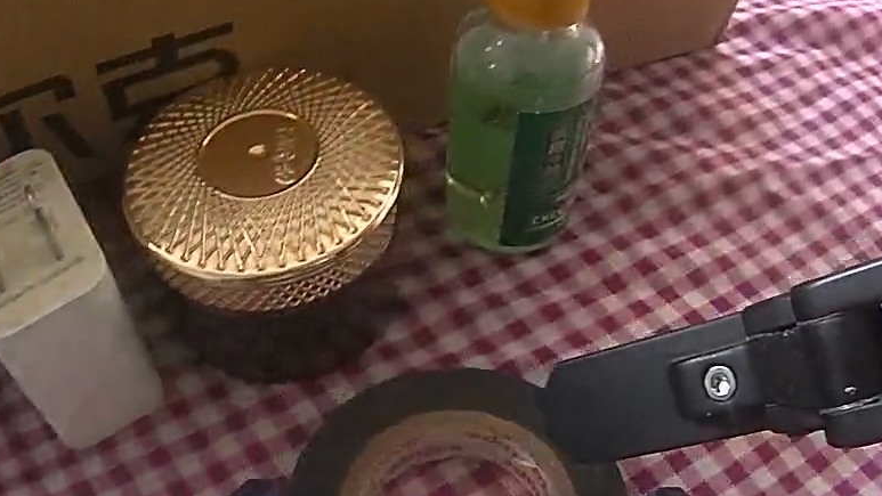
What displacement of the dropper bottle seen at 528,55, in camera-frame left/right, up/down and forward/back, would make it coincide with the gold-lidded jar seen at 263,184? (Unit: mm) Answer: 49 to the left; 25 down; 3 back
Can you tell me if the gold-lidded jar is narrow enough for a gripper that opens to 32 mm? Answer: No.
